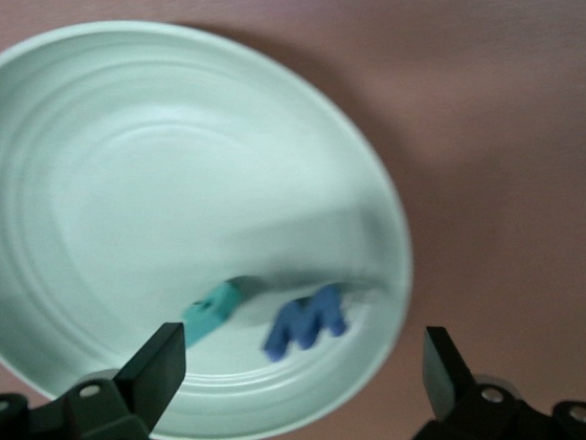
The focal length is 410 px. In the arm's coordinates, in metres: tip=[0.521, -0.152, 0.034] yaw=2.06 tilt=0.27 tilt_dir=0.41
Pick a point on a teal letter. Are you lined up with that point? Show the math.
Teal letter: pixel (212, 313)
Going straight down, the gripper lands at: (306, 334)
Offset right in the image ≈ -0.042 m
Offset up in the image ≈ 0.004 m
Image right, in the arm's axes = (cos(yaw), sin(yaw)) = (cos(2.06), sin(2.06)) = (-0.470, 0.883)
Image up, in the arm's axes = (-sin(yaw), cos(yaw)) = (-0.883, -0.470)
Move = offset right × image right + offset up × image up = -0.042 × (-0.470, 0.883) + 0.004 × (-0.883, -0.470) = (0.016, -0.039) m
New position = tip + move = (0.521, -0.152) + (0.016, -0.039) = (0.537, -0.191) m
Length of the move = √(0.016² + (-0.039)²) = 0.042 m
Lined up (within 0.02 m)? 0.042 ≥ 0.02, so no
